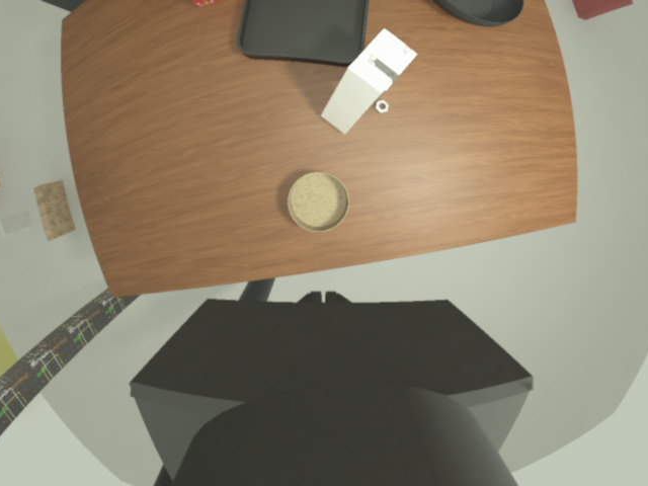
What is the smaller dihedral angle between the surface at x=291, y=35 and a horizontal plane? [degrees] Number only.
0
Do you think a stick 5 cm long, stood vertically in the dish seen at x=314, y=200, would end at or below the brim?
no
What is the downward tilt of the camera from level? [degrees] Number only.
72
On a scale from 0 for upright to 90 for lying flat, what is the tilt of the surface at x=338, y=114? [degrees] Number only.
23
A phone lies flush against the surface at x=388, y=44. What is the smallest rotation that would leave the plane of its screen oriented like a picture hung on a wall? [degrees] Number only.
90
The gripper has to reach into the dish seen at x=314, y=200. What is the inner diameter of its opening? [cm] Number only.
10
